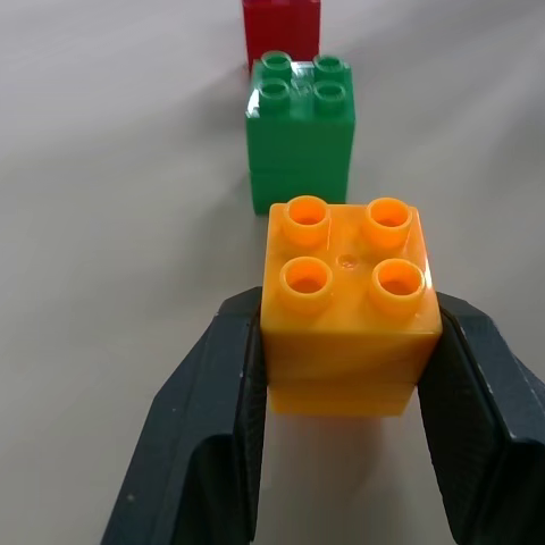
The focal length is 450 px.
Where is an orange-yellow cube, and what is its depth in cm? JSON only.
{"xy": [343, 308], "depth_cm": 7.9}
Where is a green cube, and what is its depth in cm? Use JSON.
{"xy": [298, 136], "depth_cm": 13.0}
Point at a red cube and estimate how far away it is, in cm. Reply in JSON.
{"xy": [281, 30], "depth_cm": 18.5}
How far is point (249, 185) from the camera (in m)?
0.16
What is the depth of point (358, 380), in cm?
8.9
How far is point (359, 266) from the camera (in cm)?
8.6
